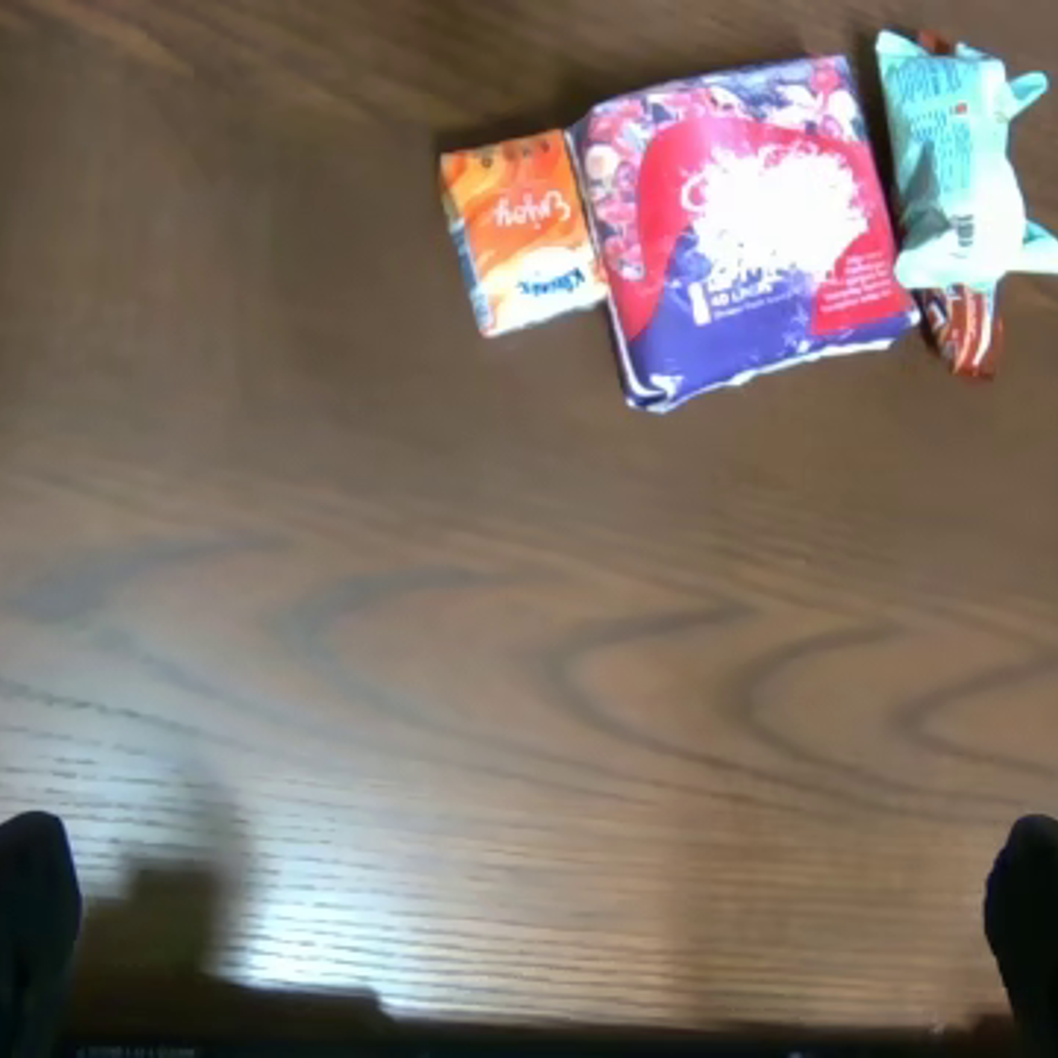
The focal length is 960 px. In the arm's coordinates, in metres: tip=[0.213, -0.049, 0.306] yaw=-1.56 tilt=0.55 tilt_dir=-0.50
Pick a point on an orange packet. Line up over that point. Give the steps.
Orange packet: at (512, 201)
Spot straight below the gripper: (306, 621)
Error right in the image ≈ 0.075 m
Error up in the image ≈ 0.172 m
Image right, in the arm's axes = (cos(yaw), sin(yaw)) = (cos(-1.56), sin(-1.56)) = (0.011, -1.000)
Image up, in the arm's axes = (-sin(yaw), cos(yaw)) = (1.000, 0.011)
Move = error right × image right + error up × image up = 0.075 × (0.011, -1.000) + 0.172 × (1.000, 0.011) = (0.173, -0.073) m
Goal = tip + move = (0.213, -0.049) + (0.173, -0.073) = (0.386, -0.122) m
Distance to move = √(0.173² + (-0.073)²) = 0.188 m
Lined up already (within 0.02 m)? 0.188 ≥ 0.02, so no
